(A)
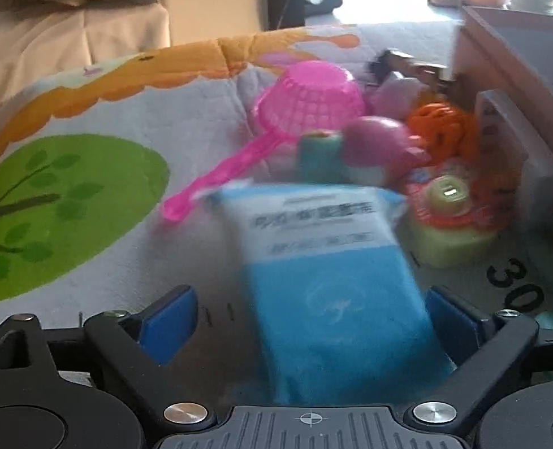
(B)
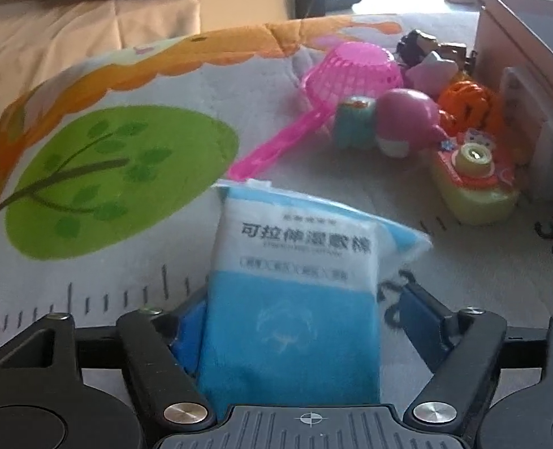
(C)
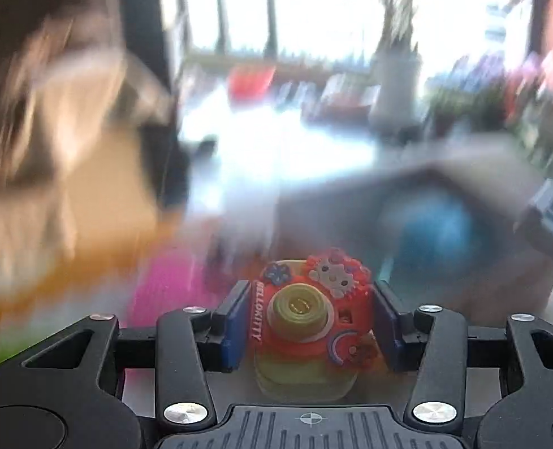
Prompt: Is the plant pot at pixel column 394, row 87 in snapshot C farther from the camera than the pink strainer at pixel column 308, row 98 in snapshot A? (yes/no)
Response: Yes.

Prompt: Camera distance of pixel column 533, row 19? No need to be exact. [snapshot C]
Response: 159 centimeters.

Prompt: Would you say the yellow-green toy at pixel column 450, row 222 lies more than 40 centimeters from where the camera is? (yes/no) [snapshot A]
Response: No.

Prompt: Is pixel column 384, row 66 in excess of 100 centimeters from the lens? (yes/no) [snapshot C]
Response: Yes.

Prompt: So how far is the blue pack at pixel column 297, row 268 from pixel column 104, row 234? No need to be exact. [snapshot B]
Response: 13 centimeters.

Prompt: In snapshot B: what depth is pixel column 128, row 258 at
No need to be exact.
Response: 20 centimeters.

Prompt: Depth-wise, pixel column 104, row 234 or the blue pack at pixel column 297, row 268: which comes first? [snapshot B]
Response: The blue pack at pixel column 297, row 268.

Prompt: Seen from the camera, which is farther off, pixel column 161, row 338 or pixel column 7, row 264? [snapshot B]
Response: Pixel column 7, row 264.

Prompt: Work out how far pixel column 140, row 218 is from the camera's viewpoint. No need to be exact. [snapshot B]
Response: 22 centimeters.

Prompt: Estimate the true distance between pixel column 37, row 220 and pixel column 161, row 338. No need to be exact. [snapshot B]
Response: 18 centimeters.

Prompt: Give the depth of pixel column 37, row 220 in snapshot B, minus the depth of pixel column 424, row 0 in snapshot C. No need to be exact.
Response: -156 centimeters.

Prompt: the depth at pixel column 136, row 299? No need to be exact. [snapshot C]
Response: 35 centimeters.

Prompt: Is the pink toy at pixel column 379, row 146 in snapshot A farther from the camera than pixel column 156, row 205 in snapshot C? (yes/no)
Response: No.

